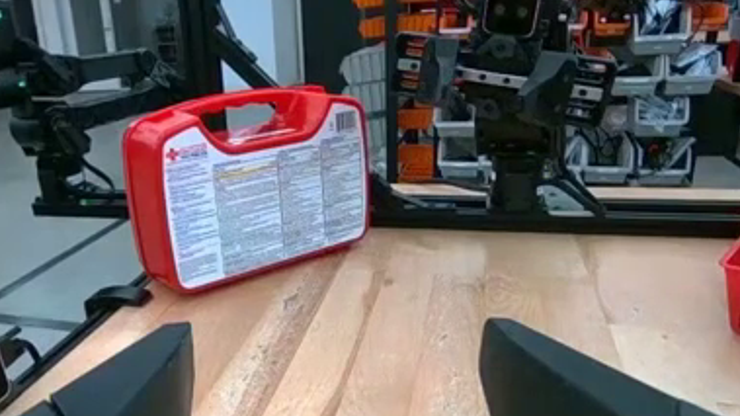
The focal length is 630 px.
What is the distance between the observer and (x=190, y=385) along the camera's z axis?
0.096 meters

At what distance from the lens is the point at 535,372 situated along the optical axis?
0.089 meters

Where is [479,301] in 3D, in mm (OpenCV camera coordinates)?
(94, 84, 575)

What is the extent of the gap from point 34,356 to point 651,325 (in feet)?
1.598

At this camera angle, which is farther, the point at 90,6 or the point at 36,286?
the point at 90,6

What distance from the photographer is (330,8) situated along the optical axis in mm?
4029

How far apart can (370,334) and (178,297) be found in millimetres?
195

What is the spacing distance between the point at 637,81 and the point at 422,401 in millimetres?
2016

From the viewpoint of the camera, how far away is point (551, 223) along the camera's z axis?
0.736 metres

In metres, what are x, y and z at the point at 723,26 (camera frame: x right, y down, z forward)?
(1.087, -0.563, 2.179)

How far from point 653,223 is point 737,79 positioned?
1656 millimetres

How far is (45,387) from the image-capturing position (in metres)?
0.434

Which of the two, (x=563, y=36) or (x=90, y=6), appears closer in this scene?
(x=563, y=36)

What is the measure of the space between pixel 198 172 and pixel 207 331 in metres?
0.142

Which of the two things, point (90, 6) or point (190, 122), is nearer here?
point (190, 122)

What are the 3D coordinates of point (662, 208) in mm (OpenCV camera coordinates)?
(324, 2, 766)

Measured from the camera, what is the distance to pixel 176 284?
56.6 cm

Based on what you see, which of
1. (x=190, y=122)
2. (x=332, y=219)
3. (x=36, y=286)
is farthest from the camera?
(x=36, y=286)

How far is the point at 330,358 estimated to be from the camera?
1.578 feet

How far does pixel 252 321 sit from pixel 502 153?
1.160 ft

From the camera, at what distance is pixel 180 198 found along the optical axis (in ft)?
1.798

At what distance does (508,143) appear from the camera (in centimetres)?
72.2

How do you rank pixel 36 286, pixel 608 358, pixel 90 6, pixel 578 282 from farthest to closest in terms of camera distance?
pixel 90 6, pixel 36 286, pixel 578 282, pixel 608 358
